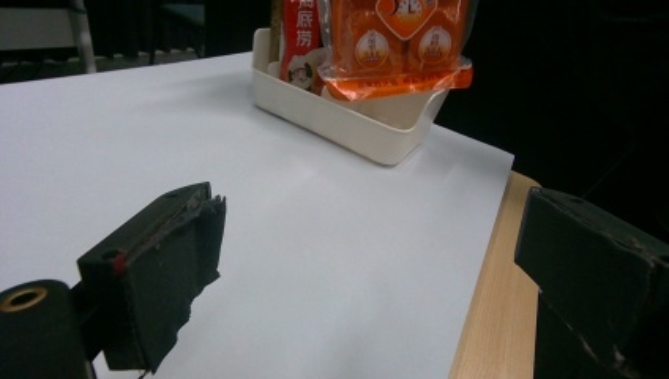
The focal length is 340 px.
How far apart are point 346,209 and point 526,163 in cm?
36.2

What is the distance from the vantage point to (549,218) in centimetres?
7.7

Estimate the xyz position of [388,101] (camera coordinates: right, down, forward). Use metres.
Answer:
(0.076, -0.123, 0.478)

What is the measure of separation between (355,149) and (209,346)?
0.271 m

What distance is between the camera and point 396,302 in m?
0.239

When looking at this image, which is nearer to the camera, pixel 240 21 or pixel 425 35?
pixel 425 35

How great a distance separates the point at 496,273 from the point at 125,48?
8.463 feet

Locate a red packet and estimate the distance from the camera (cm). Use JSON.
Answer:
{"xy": [297, 43], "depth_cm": 39.7}

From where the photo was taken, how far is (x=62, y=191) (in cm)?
25.5

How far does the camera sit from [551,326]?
0.259ft

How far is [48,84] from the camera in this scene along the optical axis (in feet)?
1.256

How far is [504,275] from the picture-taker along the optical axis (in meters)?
0.318

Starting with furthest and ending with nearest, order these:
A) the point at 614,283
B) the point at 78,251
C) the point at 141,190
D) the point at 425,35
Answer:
the point at 425,35 → the point at 141,190 → the point at 78,251 → the point at 614,283

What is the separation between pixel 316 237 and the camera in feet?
0.903

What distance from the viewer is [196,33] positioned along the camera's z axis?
1.565 metres

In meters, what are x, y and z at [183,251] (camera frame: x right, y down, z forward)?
(-0.035, 0.014, 0.079)

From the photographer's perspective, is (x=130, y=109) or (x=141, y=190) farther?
(x=130, y=109)

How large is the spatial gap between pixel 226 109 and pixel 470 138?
1.263 ft
